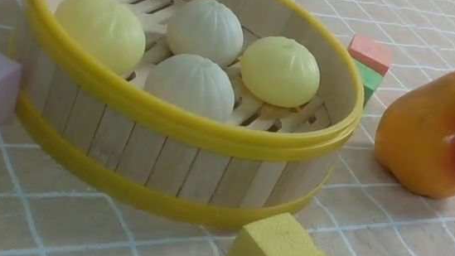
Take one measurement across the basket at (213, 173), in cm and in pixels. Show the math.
Actual size ≈ 19.3 cm
Edges: (24, 15), (336, 155)
Apparent size = √((336 − 24)² + (155 − 15)²) = 342 px
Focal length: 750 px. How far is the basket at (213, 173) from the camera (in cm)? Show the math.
Depth = focal length × actual size ÷ apparent size = 750 × 19.3 ÷ 342 = 42.3 cm
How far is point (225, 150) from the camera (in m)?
0.390
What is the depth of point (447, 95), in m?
0.510
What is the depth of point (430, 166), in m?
0.511
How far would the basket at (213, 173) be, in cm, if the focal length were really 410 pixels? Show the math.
Depth = focal length × actual size ÷ apparent size = 410 × 19.3 ÷ 342 = 23.1 cm
